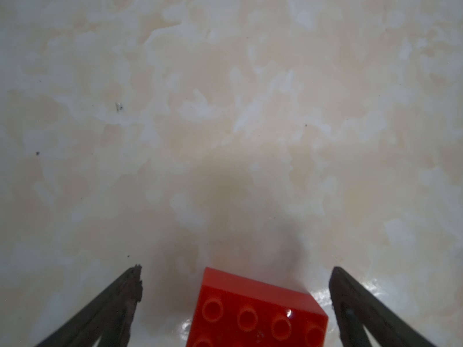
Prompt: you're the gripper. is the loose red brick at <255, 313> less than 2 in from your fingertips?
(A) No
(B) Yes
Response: (B)

